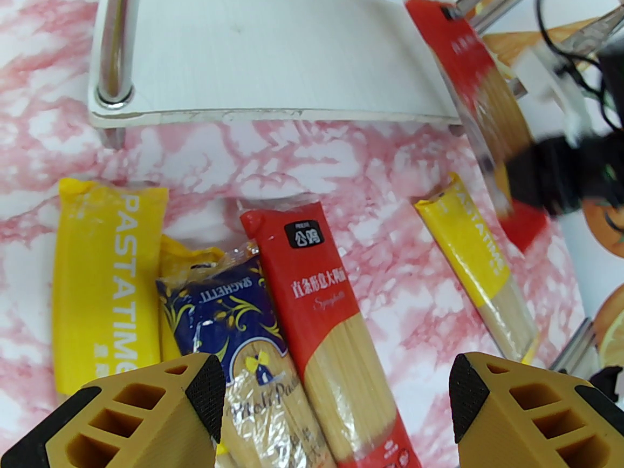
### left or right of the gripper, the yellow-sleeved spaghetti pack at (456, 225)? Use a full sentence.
Measured against the claw, the yellow-sleeved spaghetti pack at (456, 225) lies right.

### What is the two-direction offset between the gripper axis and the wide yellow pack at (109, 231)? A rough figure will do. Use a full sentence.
To line the gripper up with the wide yellow pack at (109, 231) in its own frame, it should move 14 cm left and 3 cm down.

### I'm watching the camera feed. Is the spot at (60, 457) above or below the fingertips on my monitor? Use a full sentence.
In the photo, the spot at (60, 457) is below the fingertips.

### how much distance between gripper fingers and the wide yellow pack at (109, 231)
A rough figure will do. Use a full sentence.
Right now, the wide yellow pack at (109, 231) is 19 cm from the gripper tips.

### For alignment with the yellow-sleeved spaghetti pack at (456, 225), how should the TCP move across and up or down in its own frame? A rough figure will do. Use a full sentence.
The in-plane displacement from the gripper axis to the yellow-sleeved spaghetti pack at (456, 225) amounts to 16 cm right and 14 cm down.

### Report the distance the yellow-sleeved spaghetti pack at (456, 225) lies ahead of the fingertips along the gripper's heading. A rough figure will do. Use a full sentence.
Ignoring sideways offset, the yellow-sleeved spaghetti pack at (456, 225) is ahead of the fingertips along the gripper's pointing direction by 28 cm.

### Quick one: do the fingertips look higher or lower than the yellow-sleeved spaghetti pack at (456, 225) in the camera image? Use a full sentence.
In the camera image, the fingertips appear lower than the yellow-sleeved spaghetti pack at (456, 225).

